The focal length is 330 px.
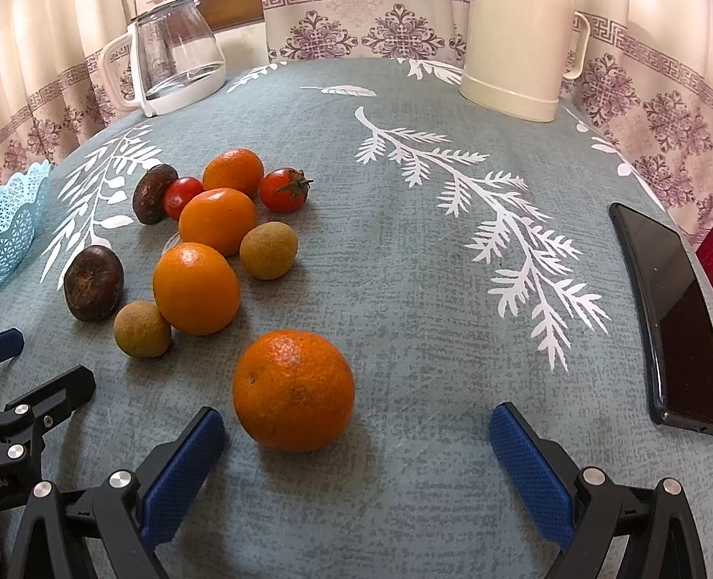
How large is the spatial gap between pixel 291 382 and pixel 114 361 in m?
0.107

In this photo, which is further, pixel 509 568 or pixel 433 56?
pixel 433 56

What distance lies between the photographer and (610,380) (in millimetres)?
107

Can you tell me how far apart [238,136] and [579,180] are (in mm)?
298

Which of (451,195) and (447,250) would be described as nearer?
(447,250)

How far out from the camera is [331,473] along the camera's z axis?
0.307ft

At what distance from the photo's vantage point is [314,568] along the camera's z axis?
71 millimetres

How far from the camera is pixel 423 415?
4.19 inches

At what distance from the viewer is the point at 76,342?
0.130 meters

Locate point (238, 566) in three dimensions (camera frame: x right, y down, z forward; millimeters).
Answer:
(-38, 87, 70)

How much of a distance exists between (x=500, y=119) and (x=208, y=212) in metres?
0.295

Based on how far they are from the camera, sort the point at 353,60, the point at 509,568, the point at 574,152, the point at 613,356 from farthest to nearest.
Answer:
the point at 353,60, the point at 574,152, the point at 613,356, the point at 509,568

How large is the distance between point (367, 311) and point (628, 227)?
0.192 m

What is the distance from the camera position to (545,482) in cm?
6.3

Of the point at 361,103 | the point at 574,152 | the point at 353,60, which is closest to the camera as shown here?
the point at 574,152

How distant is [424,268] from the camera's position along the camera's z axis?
150 millimetres

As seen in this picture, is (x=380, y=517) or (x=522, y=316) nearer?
(x=380, y=517)

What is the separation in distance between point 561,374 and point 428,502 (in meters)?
0.075

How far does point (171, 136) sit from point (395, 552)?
0.401m

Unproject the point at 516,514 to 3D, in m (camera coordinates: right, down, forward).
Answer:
(0.053, 0.073, 0.079)

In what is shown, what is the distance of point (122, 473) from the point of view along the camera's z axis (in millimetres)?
58

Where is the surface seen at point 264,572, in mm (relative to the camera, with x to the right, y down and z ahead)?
(-29, 87, 70)

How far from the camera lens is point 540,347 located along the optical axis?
121mm
